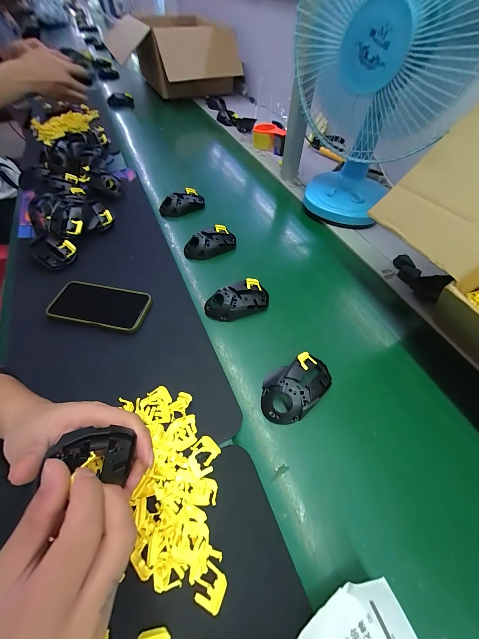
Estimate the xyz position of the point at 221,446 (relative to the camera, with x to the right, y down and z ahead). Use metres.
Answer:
(-0.023, 0.164, 0.300)

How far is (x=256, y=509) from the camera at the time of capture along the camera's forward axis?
279 mm

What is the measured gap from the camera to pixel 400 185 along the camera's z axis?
357 mm

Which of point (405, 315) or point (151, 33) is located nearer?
point (405, 315)

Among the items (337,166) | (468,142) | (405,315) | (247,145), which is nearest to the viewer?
(468,142)

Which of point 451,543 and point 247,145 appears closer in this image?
point 451,543

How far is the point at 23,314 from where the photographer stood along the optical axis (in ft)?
1.455

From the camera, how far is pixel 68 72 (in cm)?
58.1

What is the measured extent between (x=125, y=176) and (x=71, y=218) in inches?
11.00

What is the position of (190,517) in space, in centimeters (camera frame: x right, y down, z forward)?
(-5.4, 21.6, 25.4)

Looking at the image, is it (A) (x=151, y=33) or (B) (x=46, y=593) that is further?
(A) (x=151, y=33)

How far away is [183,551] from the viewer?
234 millimetres

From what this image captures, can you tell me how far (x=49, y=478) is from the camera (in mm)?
144

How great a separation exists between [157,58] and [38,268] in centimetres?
103.2

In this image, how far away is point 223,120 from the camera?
0.893 meters

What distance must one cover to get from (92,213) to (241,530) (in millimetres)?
634

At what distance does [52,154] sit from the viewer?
2.090ft

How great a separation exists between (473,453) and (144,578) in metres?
0.424

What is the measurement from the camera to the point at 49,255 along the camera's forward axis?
0.454 metres

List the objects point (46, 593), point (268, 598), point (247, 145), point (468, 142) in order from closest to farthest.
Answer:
point (46, 593), point (268, 598), point (468, 142), point (247, 145)

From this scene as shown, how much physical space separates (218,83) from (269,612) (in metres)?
1.560

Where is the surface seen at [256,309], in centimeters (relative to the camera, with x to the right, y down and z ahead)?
(2.9, -1.8, 41.1)

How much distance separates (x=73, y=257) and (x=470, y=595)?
741 mm
